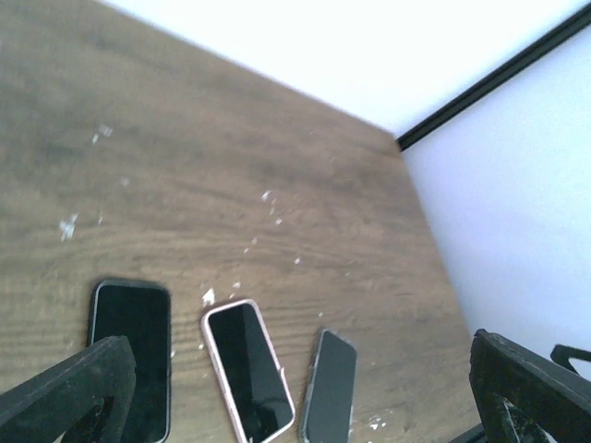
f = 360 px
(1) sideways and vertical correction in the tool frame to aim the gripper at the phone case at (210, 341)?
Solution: Left 3.8 inches / down 8.2 inches.
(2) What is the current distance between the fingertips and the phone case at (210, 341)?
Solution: ~12.7 inches.
